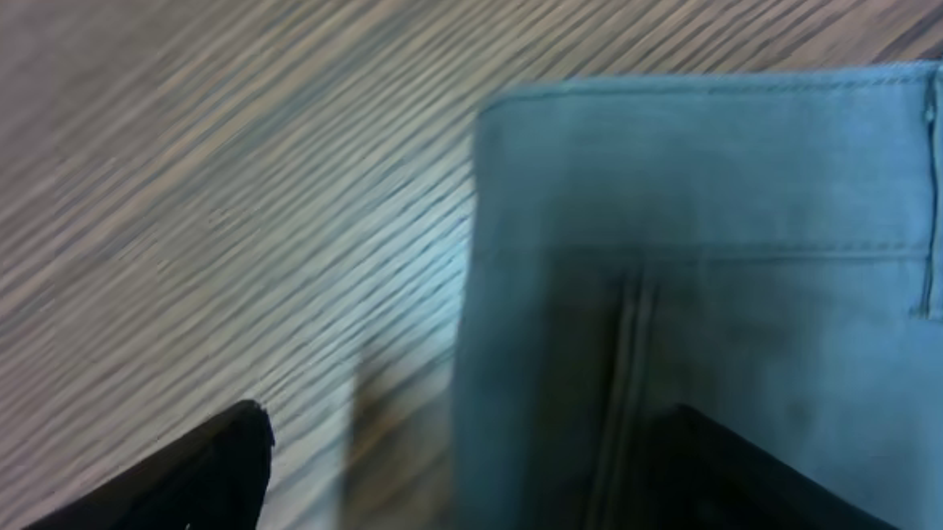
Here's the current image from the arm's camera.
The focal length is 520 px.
Question: If someone said the camera shows the waistband @ x=813, y=163 on the gripper's left, would you agree or disagree?
Answer: disagree

Question: In a horizontally flipped, selfie-style version of this photo, is the waistband @ x=813, y=163 on the right or left?
Answer: left

